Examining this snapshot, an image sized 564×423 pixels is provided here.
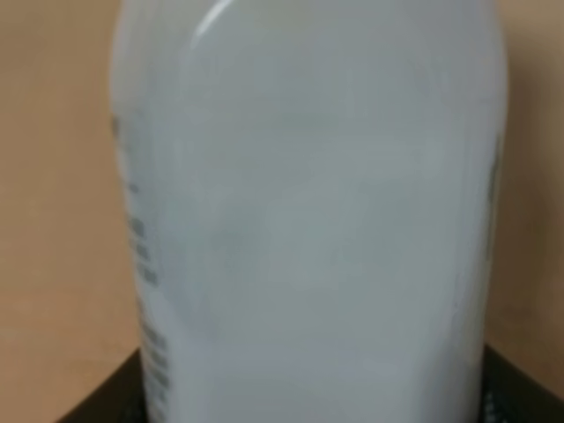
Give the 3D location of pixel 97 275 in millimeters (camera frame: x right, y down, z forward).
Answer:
(-65, 21, 189)

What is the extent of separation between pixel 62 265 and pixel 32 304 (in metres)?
0.017

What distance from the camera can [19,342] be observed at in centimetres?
19.0

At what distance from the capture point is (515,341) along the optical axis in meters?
0.109

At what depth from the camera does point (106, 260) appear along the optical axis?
0.189m

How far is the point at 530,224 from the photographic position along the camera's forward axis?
0.184 metres

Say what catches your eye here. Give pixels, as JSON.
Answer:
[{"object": "bottle", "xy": [308, 221]}]

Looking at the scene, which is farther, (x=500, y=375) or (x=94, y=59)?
(x=94, y=59)

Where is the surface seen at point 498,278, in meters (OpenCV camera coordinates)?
(0.076, 0.022, 0.185)

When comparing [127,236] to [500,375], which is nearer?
[500,375]

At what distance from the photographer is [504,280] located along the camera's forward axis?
185mm

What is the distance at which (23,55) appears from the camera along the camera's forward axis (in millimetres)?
189

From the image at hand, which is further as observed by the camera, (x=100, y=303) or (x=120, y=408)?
(x=100, y=303)

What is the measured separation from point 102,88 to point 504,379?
0.155 m

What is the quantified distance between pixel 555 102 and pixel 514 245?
0.167 ft

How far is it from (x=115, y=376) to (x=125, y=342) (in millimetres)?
80

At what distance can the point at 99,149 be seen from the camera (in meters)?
0.188

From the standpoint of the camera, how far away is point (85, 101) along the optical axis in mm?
188
